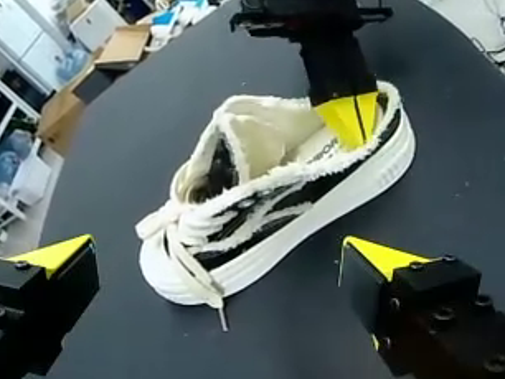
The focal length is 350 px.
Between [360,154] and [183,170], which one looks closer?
[360,154]

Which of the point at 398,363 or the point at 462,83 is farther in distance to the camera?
the point at 462,83

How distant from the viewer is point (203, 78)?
0.513 meters

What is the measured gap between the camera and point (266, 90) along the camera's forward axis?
40.7 centimetres

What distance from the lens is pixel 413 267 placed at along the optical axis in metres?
0.083

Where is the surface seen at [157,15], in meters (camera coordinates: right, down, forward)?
(-0.453, -0.827, 1.479)

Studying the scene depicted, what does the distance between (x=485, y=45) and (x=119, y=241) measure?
4.672ft

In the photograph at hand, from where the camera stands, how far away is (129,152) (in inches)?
20.41

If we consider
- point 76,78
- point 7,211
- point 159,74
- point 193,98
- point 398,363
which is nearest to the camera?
point 398,363

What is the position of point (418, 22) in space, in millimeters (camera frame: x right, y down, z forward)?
(188, -173, 320)

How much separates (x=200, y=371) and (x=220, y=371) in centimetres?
1.9

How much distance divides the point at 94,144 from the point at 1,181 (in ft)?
9.429

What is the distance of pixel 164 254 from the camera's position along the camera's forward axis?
0.270 metres

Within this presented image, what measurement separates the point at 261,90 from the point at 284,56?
58 mm

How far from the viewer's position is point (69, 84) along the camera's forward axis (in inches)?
68.06

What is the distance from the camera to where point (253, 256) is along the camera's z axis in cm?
26.8

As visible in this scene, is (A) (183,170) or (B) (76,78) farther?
(B) (76,78)

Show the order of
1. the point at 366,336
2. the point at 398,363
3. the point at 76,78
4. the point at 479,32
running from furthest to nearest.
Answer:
the point at 76,78
the point at 479,32
the point at 366,336
the point at 398,363

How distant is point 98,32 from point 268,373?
13.547ft

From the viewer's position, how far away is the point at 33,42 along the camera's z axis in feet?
11.262

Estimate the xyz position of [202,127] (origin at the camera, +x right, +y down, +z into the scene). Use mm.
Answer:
(-64, -79, 439)

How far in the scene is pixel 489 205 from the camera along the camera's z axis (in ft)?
0.671

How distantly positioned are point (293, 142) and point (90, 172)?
426mm
